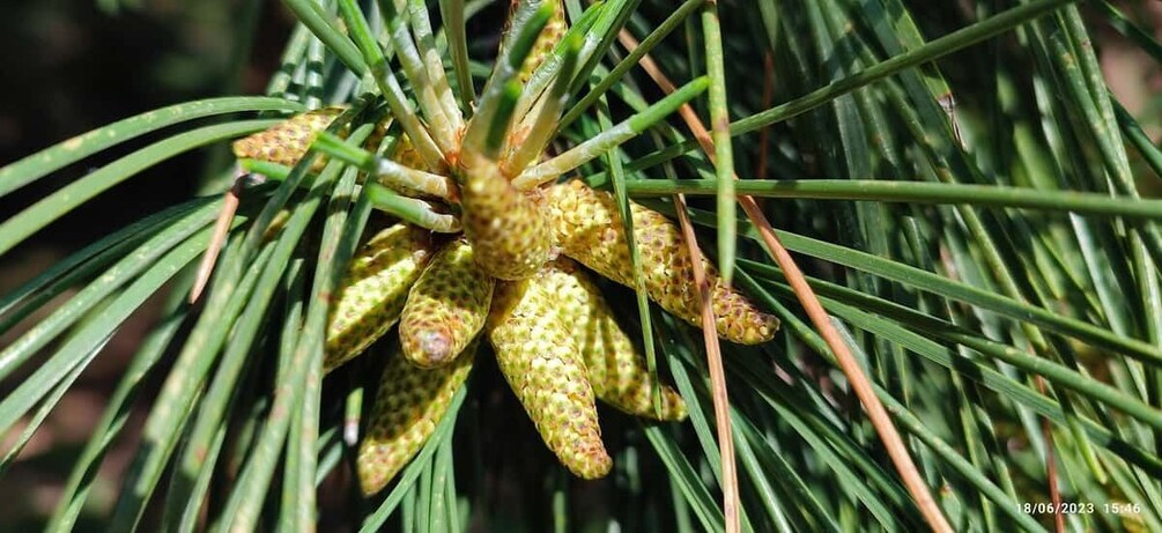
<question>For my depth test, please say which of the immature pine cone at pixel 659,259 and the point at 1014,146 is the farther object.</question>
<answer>the point at 1014,146</answer>
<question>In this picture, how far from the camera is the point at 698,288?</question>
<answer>108 mm</answer>
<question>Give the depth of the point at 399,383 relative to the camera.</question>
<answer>112 mm</answer>
